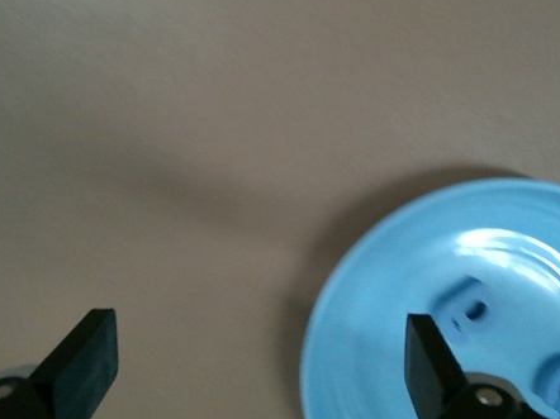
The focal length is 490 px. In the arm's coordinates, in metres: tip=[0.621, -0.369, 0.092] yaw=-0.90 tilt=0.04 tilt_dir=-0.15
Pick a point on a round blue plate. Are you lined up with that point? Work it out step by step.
Round blue plate: at (549, 294)
Where the gripper would land: (268, 258)
Offset right in the image ≈ 0.147 m
Offset up in the image ≈ -0.022 m
Image right, in the arm's axes = (cos(yaw), sin(yaw)) = (cos(-0.90), sin(-0.90)) = (0.622, -0.783)
Image up, in the arm's axes = (-sin(yaw), cos(yaw)) = (0.783, 0.622)
Move = offset right × image right + offset up × image up = 0.147 × (0.622, -0.783) + (-0.022) × (0.783, 0.622) = (0.074, -0.129) m
Goal = tip + move = (0.621, -0.369) + (0.074, -0.129) = (0.695, -0.498) m
Length of the move = √(0.074² + (-0.129)²) = 0.149 m
Lined up (within 0.02 m)? 0.149 ≥ 0.02, so no
